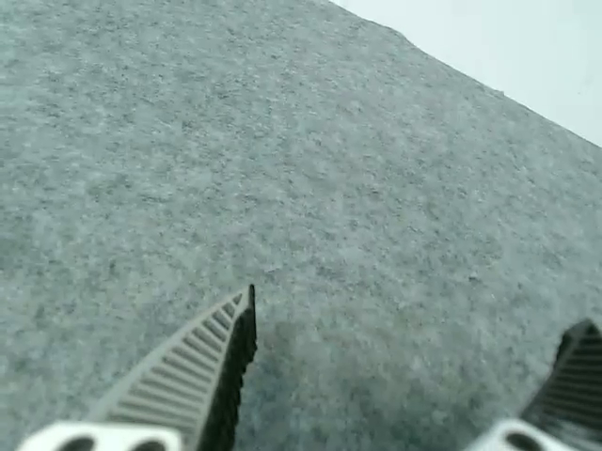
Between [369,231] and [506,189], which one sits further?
[506,189]

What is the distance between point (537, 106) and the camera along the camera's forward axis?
374mm

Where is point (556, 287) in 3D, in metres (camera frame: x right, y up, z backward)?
(0.146, -0.035, -0.243)

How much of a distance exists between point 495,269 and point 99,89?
23.6cm

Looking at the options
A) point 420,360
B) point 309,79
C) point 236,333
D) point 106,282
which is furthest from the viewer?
point 309,79

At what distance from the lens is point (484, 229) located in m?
0.256

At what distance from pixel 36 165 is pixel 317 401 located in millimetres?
154

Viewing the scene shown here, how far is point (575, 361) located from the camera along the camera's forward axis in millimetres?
83

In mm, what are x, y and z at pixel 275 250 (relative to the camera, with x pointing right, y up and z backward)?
(-11, -11, -196)

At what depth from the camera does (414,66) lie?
35.3 cm

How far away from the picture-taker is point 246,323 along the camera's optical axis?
0.113 metres

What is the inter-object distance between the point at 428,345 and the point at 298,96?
172 mm

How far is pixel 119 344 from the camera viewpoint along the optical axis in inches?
6.00

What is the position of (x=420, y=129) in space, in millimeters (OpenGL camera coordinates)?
(86, 69, -300)

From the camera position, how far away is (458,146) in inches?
11.90

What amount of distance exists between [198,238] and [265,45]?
17.7 centimetres

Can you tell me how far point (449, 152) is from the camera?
0.293 m

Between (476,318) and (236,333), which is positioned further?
(476,318)

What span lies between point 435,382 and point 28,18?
0.950ft

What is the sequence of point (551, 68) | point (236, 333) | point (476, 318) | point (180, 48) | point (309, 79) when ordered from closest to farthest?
point (236, 333) < point (476, 318) < point (180, 48) < point (309, 79) < point (551, 68)

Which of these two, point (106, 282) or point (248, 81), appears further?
point (248, 81)

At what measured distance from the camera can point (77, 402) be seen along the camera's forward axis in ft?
0.453

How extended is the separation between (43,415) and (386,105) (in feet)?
0.868
